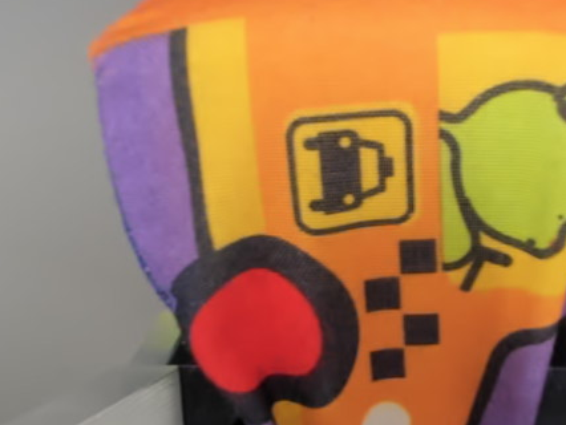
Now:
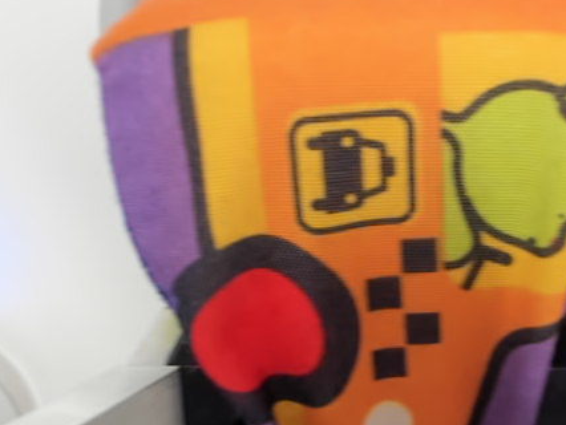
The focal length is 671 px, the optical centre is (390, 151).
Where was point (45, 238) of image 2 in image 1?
out of view
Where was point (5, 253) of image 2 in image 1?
out of view
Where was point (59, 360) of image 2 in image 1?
out of view
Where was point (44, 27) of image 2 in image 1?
out of view
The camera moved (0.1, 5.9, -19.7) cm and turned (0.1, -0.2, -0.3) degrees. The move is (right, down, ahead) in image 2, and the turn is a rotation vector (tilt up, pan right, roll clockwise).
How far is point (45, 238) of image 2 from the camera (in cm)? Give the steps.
In image 1: out of view, so can't triangulate
Depth ~ 45.3 cm
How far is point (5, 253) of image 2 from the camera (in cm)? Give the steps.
In image 1: out of view, so can't triangulate
Depth ~ 45.5 cm
